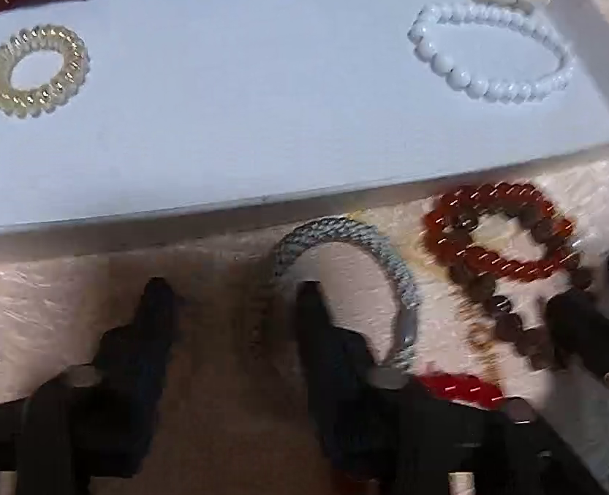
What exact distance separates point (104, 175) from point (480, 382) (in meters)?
0.14

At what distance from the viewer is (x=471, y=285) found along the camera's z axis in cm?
14.9

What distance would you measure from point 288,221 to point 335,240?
16mm

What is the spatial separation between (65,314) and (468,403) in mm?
127

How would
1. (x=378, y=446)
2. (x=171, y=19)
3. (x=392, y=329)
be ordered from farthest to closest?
(x=171, y=19), (x=392, y=329), (x=378, y=446)

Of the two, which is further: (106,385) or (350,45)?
(350,45)

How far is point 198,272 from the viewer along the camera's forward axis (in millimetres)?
130

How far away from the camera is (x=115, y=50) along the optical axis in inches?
5.86

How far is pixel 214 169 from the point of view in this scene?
14.3 centimetres

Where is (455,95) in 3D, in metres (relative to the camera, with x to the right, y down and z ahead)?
(0.068, -0.063, 0.181)

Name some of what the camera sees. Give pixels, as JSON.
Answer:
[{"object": "clear spiral hair tie", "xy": [37, 71]}]

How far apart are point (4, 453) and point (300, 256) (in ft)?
0.32

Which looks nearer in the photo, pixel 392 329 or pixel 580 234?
pixel 392 329

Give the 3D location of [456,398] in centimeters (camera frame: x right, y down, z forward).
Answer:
(4.9, 4.8, 13.3)

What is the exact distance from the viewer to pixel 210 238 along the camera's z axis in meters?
0.13

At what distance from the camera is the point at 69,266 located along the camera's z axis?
12.1 centimetres

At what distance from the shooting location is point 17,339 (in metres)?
0.11

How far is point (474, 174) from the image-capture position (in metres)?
0.13
